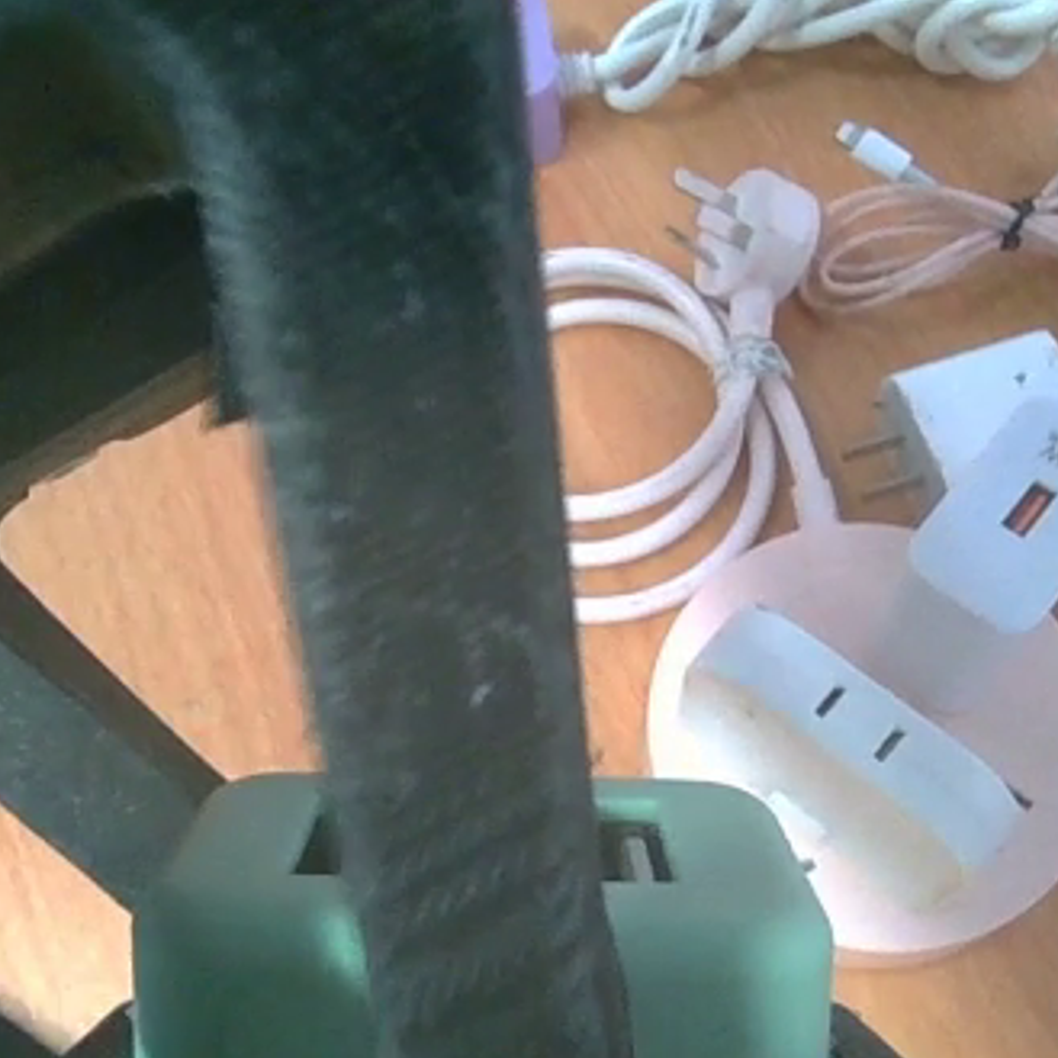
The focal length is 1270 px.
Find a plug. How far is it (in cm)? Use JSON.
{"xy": [1056, 480], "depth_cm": 24.6}
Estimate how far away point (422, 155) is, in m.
0.039
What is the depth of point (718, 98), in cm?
38.7
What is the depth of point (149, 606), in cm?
34.2
